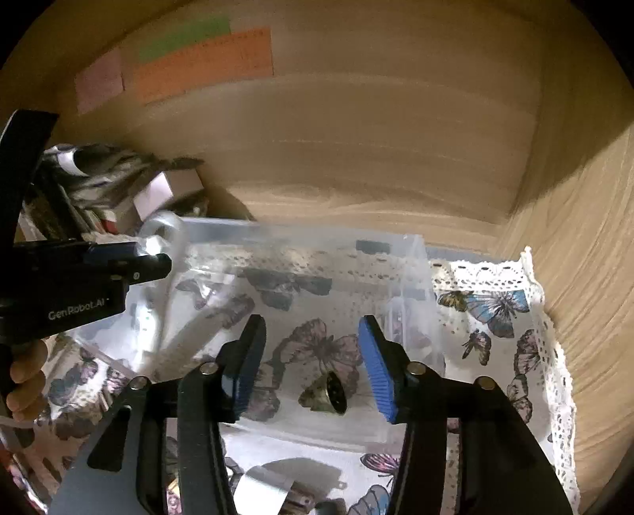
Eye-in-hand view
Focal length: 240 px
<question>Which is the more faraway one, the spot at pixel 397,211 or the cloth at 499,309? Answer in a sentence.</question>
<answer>The spot at pixel 397,211 is the farther one.</answer>
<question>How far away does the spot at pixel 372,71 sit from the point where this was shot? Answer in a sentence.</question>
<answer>The depth is 187 millimeters.</answer>
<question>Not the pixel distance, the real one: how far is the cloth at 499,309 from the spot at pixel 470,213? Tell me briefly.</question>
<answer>Straight line: 133 millimeters.</answer>
